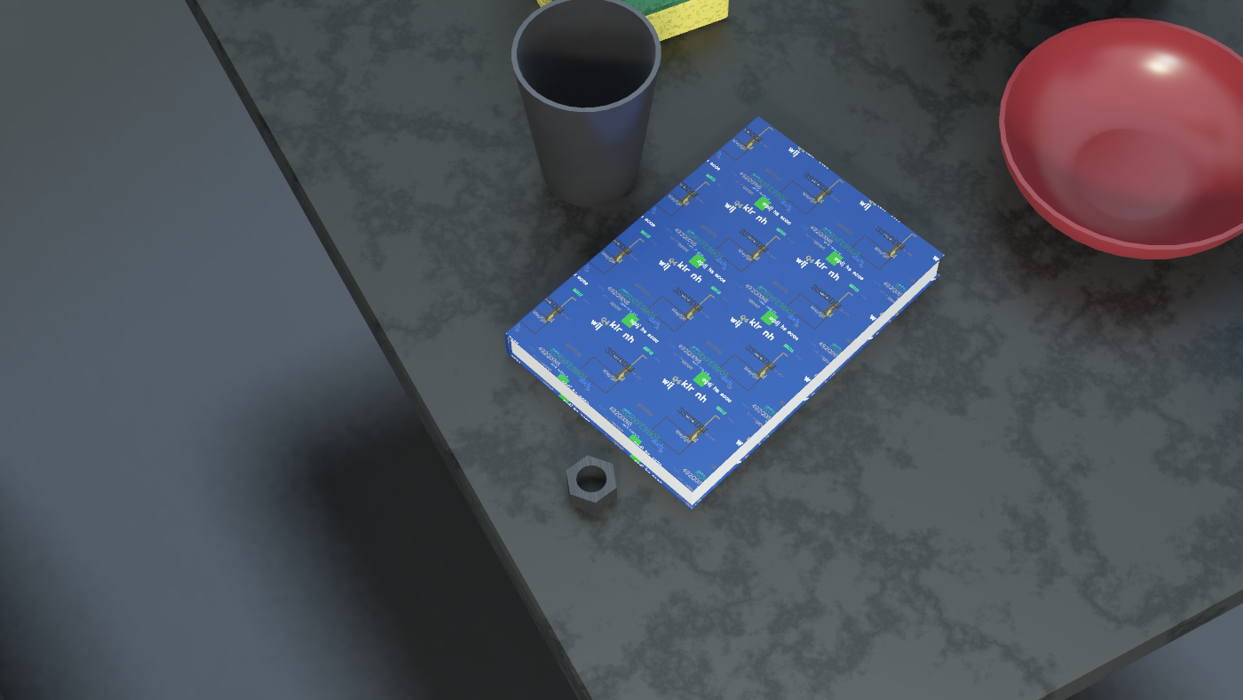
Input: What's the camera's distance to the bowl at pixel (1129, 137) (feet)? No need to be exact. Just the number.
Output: 4
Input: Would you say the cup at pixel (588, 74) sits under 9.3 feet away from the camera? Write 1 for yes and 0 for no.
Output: 1
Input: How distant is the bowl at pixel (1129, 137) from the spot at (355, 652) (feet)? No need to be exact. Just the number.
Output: 3
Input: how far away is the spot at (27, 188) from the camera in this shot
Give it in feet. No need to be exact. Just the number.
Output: 7
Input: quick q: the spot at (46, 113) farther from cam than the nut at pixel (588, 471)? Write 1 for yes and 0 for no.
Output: 1
